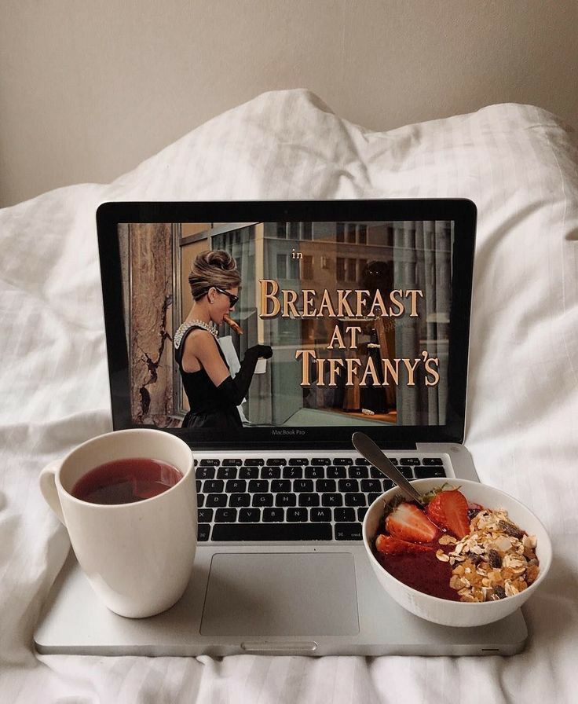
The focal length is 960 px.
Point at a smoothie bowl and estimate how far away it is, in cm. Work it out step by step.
Position in the image: (457, 551)
Edges: (363, 533), (548, 568)
Size in pixels = sqrt((548 - 363)^2 + (568 - 533)^2) = 188 px
Real size: about 11.8 cm
Depth = focal length * real size / size in pixels = 960 * 11.8 / 188 = 60.3 cm
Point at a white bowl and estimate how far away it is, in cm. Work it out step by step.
Position in the image: (459, 607)
Edges: (371, 562), (551, 552)
Size in pixels = sqrt((551 - 371)^2 + (562 - 552)^2) = 180 px
Real size: about 10.9 cm
Depth = focal length * real size / size in pixels = 960 * 10.9 / 180 = 58.1 cm
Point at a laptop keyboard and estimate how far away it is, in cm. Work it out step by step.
Position in the image: (294, 496)
Edges: (199, 506), (444, 475)
Size in pixels = sqrt((444 - 199)^2 + (506 - 475)^2) = 247 px
Real size: about 18.3 cm
Depth = focal length * real size / size in pixels = 960 * 18.3 / 247 = 71.1 cm
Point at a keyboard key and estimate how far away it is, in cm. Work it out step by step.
Position in the image: (272, 531)
Edges: (213, 531), (331, 531)
Size in pixels = 331 - 213 = 118 px
Real size: about 8.3 cm
Depth = focal length * real size / size in pixels = 960 * 8.3 / 118 = 67.5 cm
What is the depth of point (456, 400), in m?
0.78
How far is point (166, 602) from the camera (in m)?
0.60
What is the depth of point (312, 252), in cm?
76.4
